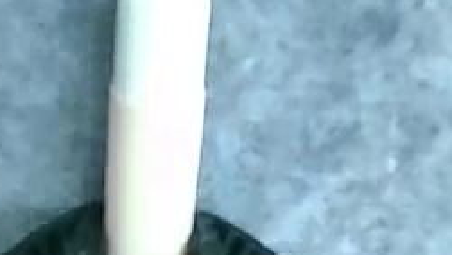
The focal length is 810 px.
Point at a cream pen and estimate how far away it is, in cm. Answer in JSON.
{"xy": [160, 63], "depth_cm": 10.3}
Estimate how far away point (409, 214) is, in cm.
11.7
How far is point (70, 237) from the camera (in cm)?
11.0
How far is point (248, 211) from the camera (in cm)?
11.7
